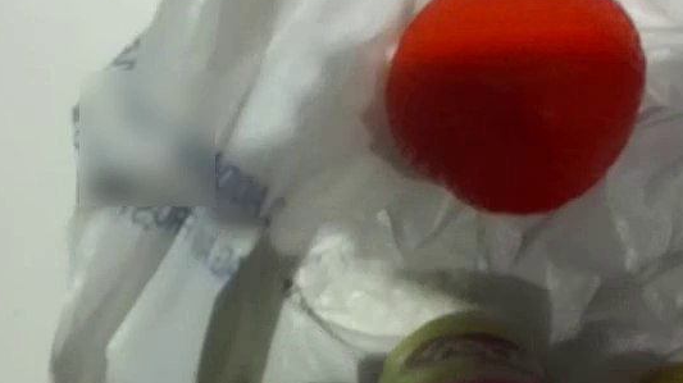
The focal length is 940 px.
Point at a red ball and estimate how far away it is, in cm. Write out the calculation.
Pixel: (514, 78)
Endpoints: (419, 13), (618, 156)
Apparent span = √((618 - 419)² + (156 - 13)²) = 245 px
True span ≈ 4.3 cm
Depth = focal length · true span / apparent span = 940 · 4.3 / 245 = 16.5 cm
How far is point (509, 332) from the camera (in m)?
0.20
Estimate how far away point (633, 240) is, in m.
0.20
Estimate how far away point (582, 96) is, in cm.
15.5
